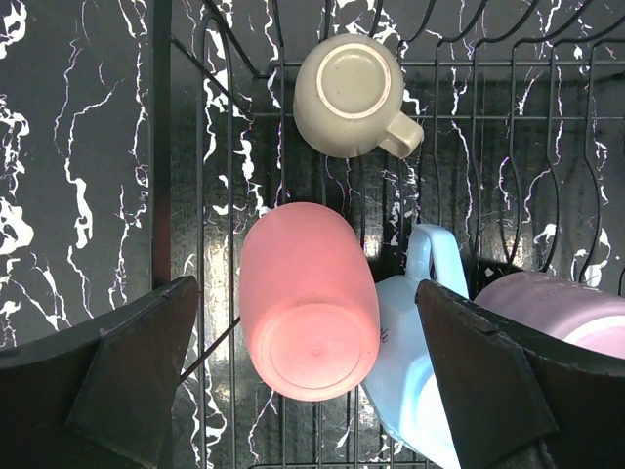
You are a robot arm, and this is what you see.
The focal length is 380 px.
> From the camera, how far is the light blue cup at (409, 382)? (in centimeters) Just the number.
16.0
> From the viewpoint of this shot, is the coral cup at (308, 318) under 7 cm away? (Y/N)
N.
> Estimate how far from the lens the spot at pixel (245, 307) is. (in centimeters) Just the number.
16.7
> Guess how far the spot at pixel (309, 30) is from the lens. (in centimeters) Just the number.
27.6
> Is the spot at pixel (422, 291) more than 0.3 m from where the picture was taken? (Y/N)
N.
